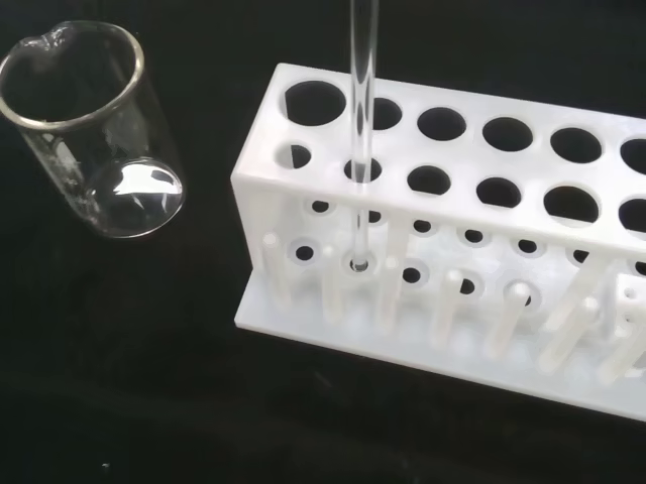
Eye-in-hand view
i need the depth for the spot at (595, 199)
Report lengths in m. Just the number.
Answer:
0.250
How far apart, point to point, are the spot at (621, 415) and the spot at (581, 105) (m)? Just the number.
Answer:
0.198
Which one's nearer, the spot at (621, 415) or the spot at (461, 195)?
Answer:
spot at (461, 195)
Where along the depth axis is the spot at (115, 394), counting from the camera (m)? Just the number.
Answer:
0.302
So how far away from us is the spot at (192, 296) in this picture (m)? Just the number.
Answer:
0.328
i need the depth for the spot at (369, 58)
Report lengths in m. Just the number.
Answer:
0.202
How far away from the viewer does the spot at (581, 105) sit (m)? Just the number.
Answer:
0.391
